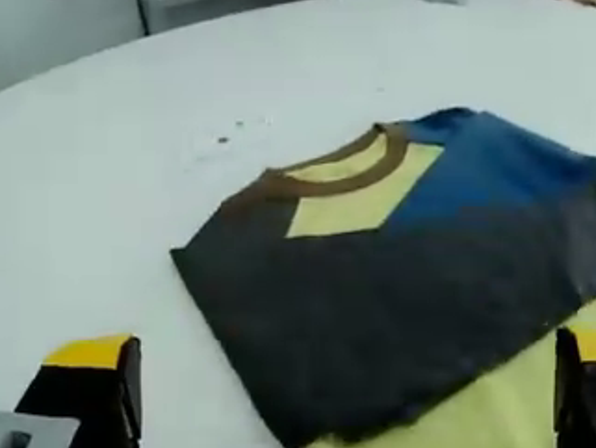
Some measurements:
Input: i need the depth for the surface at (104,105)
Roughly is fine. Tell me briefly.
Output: The camera is separated from the surface at (104,105) by 503 mm.
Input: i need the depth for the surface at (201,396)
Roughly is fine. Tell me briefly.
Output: The camera is separated from the surface at (201,396) by 190 mm.
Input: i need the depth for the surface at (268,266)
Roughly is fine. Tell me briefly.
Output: The camera is separated from the surface at (268,266) by 246 mm.
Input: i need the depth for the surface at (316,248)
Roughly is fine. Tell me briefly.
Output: The camera is separated from the surface at (316,248) by 254 mm.
